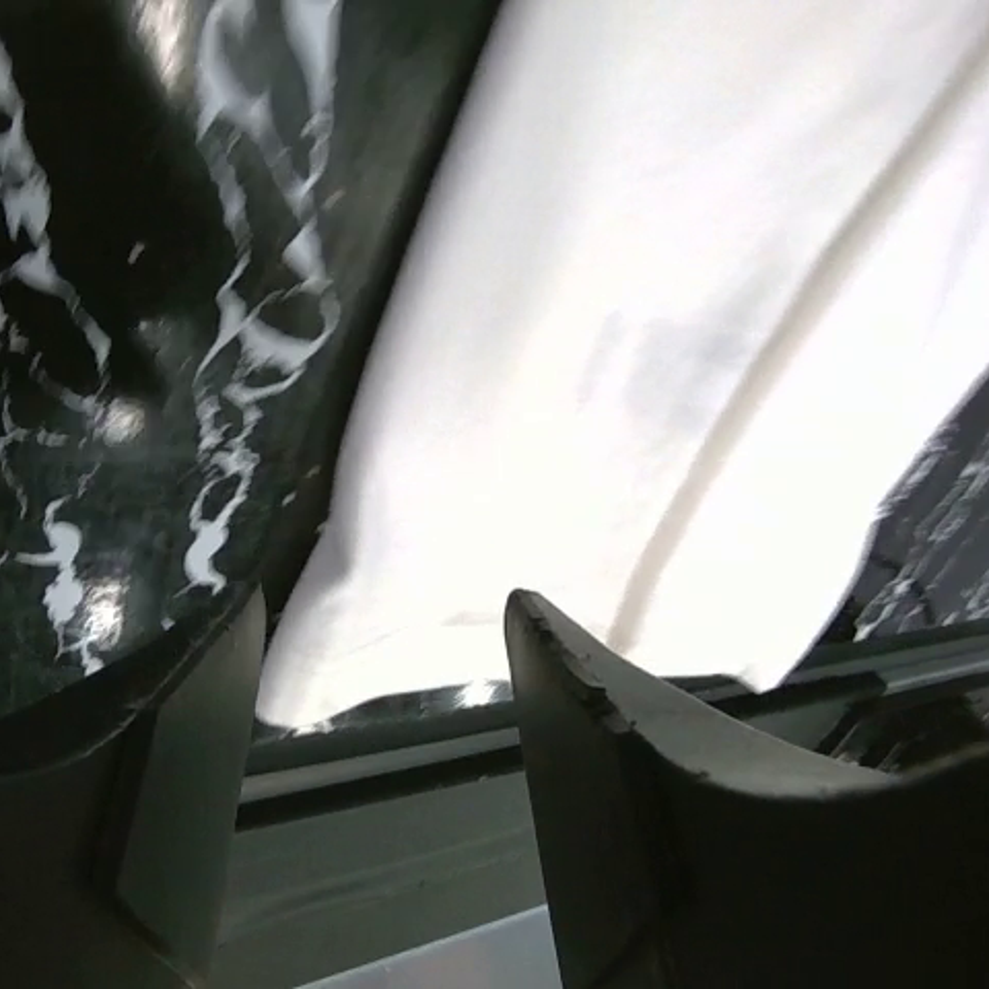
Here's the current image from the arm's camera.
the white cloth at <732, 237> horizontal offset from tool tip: 88 millimeters right.
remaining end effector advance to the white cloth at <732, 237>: 103 millimeters.
